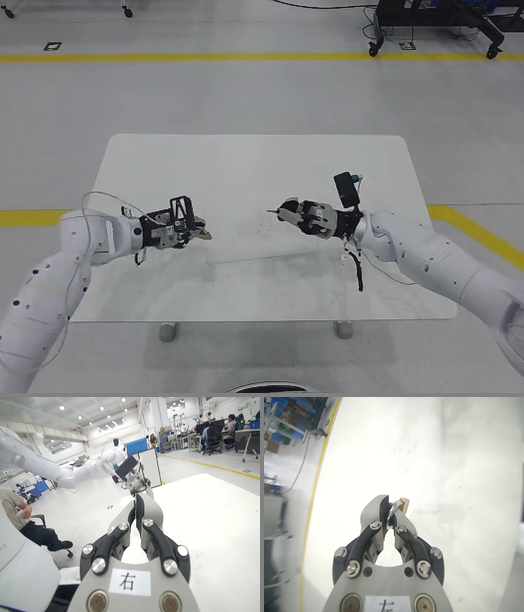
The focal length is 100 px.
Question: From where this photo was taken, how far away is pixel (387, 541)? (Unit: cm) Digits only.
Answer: 24.2

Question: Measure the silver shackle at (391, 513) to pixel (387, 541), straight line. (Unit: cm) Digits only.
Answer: 15.0

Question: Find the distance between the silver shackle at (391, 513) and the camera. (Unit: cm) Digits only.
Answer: 11.6

